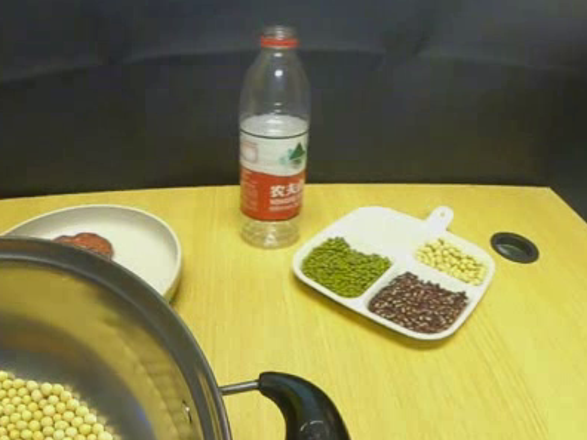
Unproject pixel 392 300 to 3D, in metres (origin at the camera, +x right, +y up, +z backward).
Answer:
(0.078, -0.070, -0.362)

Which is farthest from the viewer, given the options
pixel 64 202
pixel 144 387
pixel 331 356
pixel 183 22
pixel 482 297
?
pixel 64 202

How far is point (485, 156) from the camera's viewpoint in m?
0.555

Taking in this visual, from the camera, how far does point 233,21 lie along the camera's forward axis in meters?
0.463

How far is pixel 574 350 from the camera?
0.326 metres

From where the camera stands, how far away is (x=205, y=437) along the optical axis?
131 mm

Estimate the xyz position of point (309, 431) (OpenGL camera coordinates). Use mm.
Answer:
(5, -71, -127)

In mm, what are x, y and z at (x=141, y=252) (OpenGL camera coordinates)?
(-139, -32, -417)

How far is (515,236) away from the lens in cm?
47.3

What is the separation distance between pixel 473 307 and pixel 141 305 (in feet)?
0.957

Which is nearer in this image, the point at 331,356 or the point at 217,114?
the point at 331,356

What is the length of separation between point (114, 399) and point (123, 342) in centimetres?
3.2

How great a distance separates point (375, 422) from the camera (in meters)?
0.272

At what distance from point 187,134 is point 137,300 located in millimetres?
375

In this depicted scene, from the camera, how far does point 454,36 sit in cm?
47.8

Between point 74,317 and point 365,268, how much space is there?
0.256 meters

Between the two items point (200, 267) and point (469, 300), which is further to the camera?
point (200, 267)

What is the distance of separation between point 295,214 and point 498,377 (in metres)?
0.238

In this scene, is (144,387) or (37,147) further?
(37,147)

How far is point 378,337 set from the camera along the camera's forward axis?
1.127 ft

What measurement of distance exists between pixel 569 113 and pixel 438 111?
182mm

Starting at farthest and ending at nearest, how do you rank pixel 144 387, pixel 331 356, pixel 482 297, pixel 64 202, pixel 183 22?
pixel 64 202, pixel 183 22, pixel 482 297, pixel 331 356, pixel 144 387

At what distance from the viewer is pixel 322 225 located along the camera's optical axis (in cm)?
48.1
